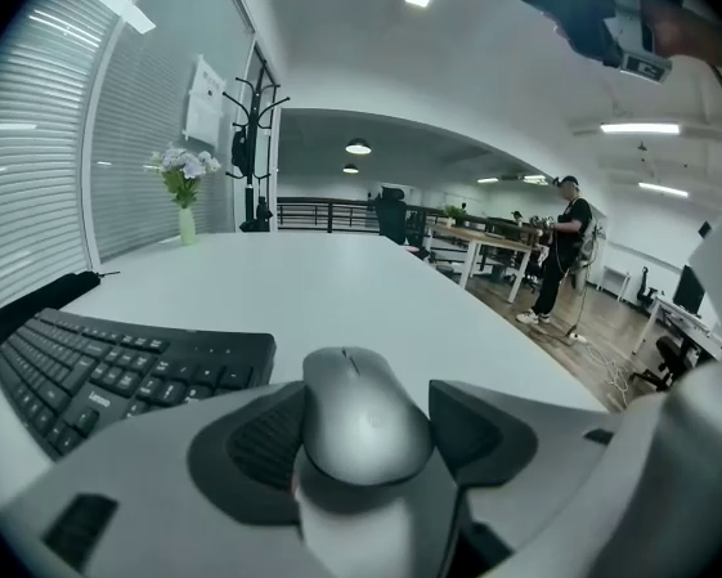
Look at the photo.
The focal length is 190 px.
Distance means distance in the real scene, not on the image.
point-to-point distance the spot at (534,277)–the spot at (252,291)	416 cm
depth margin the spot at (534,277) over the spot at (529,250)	104 cm
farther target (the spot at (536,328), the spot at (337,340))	the spot at (536,328)
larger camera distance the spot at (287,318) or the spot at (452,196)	the spot at (452,196)
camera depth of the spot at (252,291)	30 cm
